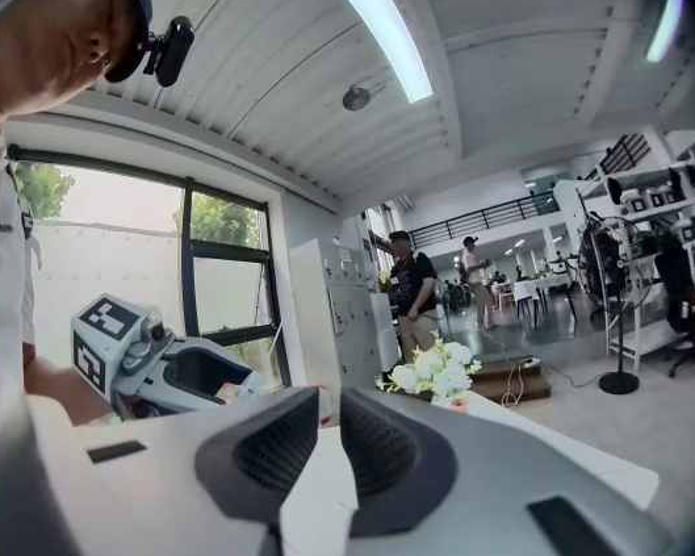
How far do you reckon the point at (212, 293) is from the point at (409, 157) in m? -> 2.8m
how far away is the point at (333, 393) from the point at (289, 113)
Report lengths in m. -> 2.6m
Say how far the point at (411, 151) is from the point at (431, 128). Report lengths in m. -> 0.4m
